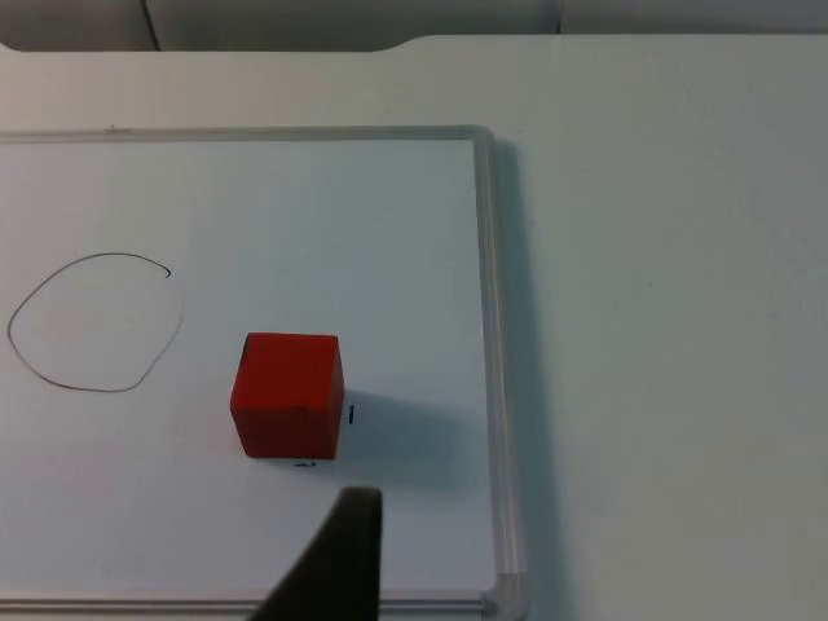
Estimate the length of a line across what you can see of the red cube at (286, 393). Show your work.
Physical span ≈ 6.6 cm
Endpoints: (285, 456), (288, 334)
Span in pixels = sqrt((288 - 285)^2 + (456 - 334)^2) = 122 px
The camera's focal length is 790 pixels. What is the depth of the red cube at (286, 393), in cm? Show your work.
Distance = focal length * physical span / span in pixels = 790 * 6.6 / 122 = 42.7 cm
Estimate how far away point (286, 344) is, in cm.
41.2
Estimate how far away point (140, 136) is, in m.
0.629
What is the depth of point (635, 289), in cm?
51.4
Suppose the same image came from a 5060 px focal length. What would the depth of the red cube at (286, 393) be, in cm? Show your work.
Distance = focal length * physical span / span in pixels = 5060 * 6.6 / 122 = 273.7 cm
